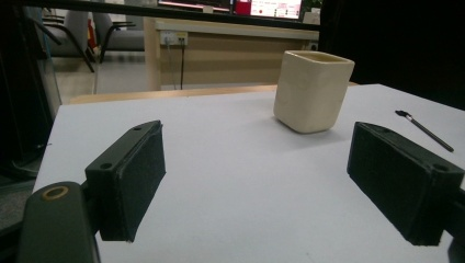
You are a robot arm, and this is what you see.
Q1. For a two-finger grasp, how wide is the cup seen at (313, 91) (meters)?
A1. Roughly 0.097 m

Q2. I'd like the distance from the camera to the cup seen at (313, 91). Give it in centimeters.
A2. Roughly 32.4 cm

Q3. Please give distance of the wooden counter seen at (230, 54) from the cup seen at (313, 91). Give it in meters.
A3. Roughly 1.462 m

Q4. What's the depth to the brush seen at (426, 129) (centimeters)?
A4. Roughly 42.3 cm

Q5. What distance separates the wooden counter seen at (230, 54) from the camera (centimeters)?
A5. Roughly 169.4 cm

